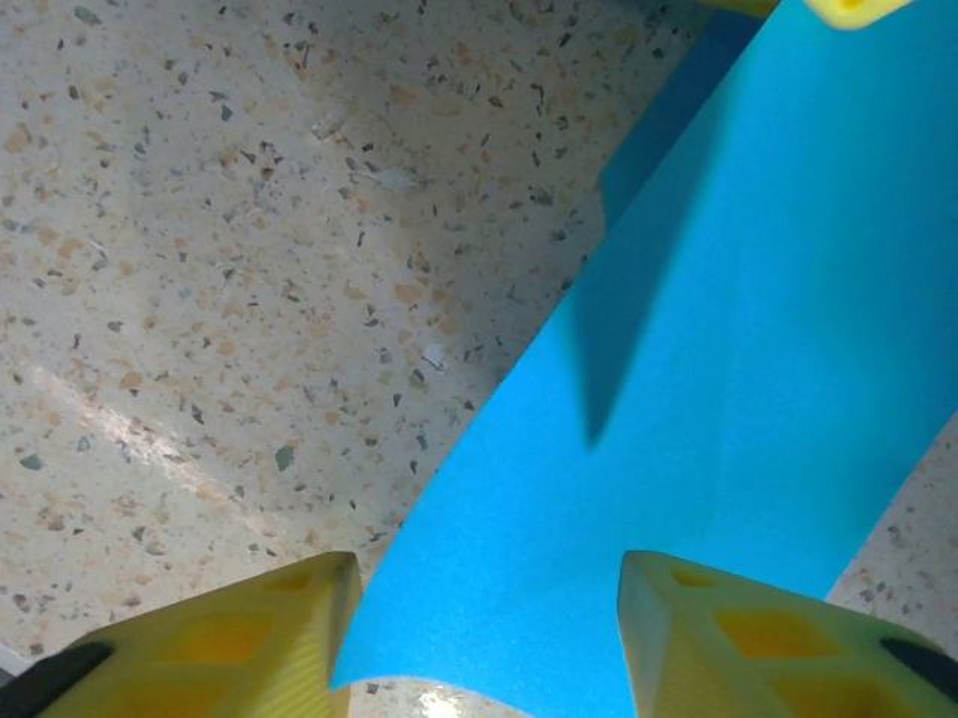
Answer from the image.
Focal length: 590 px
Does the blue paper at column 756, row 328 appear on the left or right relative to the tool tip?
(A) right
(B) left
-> A
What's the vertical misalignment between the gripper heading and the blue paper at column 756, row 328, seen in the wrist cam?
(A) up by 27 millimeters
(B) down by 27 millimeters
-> A
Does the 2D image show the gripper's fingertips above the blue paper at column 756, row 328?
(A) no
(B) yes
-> A
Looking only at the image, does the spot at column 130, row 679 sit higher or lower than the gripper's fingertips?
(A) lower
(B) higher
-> A
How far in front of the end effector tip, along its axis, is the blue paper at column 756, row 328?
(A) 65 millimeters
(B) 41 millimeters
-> B
